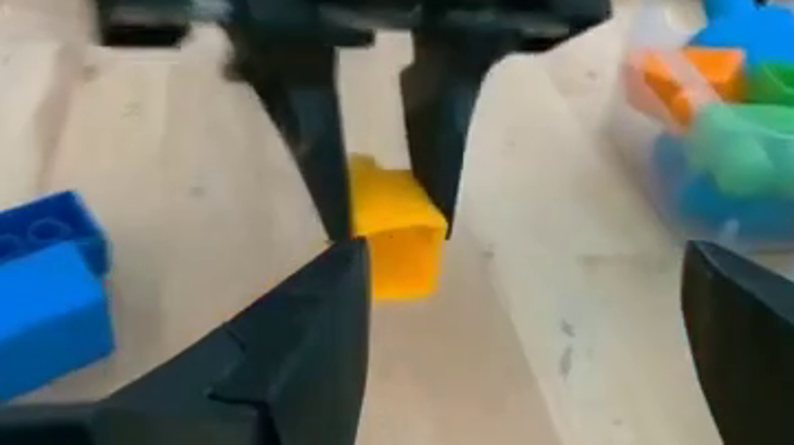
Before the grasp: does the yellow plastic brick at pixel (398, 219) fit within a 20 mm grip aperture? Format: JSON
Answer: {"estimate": false}
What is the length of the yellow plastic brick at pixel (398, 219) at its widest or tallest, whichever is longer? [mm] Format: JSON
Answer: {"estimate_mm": 46}
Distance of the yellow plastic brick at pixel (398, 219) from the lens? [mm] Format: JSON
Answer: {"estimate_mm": 244}
